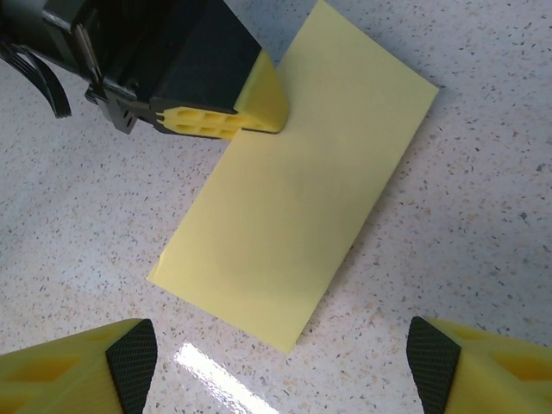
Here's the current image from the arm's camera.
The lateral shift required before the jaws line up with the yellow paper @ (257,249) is 0.013 metres left.
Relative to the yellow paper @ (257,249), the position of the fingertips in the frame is lower.
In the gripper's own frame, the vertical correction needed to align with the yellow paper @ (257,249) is 0.033 metres down.
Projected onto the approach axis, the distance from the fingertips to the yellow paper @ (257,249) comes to 0.095 metres.
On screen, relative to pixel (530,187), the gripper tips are lower.
